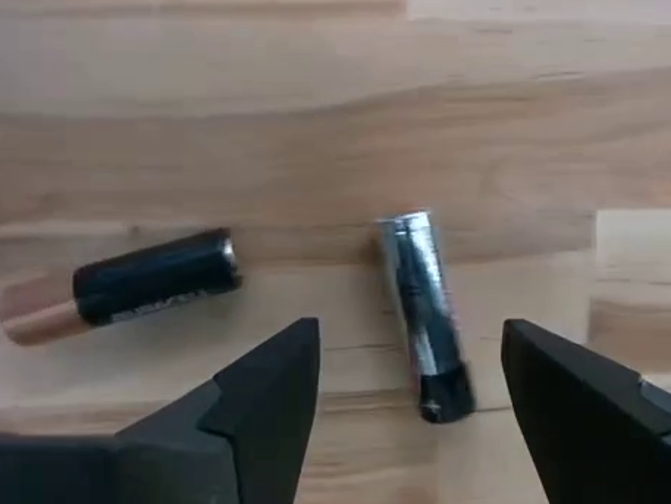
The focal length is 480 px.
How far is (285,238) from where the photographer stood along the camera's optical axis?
113 mm

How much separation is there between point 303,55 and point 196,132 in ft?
0.097

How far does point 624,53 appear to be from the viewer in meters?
0.109

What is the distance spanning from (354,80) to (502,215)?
0.048m

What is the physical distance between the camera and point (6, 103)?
10.7 centimetres

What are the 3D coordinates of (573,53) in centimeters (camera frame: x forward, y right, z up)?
(10.9, 5.7, 4.7)

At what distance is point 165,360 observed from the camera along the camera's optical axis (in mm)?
117

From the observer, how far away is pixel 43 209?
11.0cm

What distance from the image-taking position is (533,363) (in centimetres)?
8.7

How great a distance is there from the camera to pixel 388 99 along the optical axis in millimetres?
109

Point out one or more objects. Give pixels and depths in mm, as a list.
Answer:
- silvery battery (426, 310): 106 mm

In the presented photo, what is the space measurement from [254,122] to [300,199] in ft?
0.065

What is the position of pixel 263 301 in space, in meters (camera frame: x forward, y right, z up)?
(0.115, -0.017, -0.012)

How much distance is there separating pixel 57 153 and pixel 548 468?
119 mm

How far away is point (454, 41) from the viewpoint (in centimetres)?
10.8
